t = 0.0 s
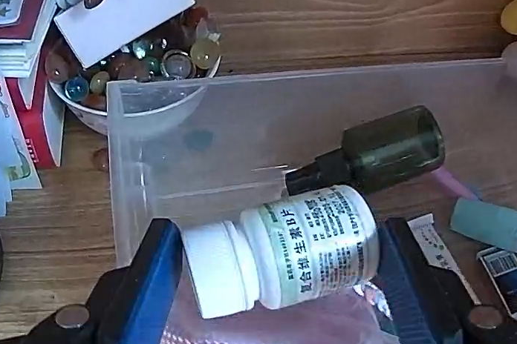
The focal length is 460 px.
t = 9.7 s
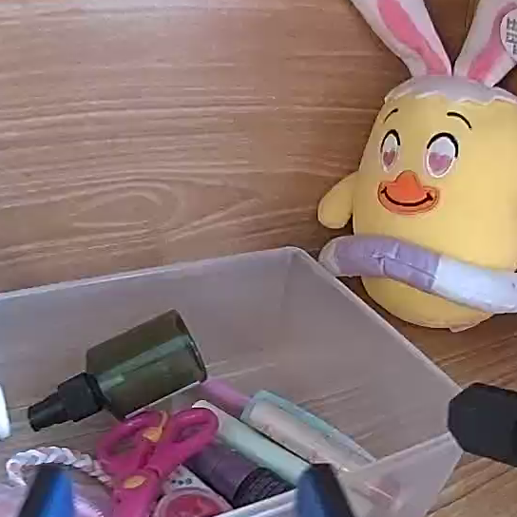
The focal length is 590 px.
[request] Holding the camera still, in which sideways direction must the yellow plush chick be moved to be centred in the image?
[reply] Left.
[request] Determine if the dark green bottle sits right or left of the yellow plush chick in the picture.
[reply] Left.
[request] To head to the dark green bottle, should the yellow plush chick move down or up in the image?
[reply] Down.
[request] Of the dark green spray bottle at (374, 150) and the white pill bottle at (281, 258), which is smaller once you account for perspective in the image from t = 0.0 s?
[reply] The white pill bottle.
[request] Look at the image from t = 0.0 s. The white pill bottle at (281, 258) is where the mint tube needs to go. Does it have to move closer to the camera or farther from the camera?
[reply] Closer.
